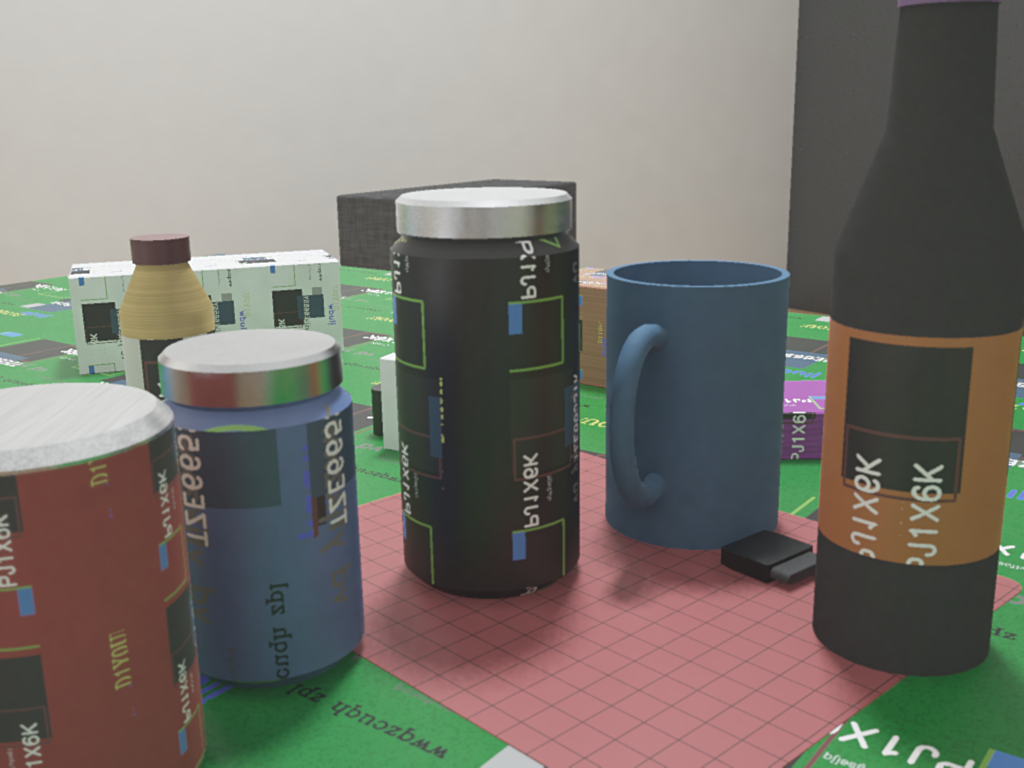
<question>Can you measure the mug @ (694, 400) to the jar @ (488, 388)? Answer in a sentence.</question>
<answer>As the crow flies, the mug @ (694, 400) to the jar @ (488, 388) is 0.100 metres.</answer>
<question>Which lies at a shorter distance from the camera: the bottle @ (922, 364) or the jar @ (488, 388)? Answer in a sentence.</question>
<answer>Of the bottle @ (922, 364) and the jar @ (488, 388), the camera is closer to the bottle.</answer>
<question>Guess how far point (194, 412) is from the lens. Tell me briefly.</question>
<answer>The scene depth at point (194, 412) is 0.337 metres.</answer>
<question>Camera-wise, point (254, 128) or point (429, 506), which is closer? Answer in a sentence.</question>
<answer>Between point (254, 128) and point (429, 506), the one closer to the camera is point (429, 506).</answer>
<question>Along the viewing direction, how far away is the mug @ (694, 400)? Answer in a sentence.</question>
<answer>The mug @ (694, 400) has a depth from the camera of 0.448 metres.</answer>
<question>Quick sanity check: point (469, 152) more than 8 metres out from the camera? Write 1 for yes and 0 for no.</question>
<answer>0</answer>
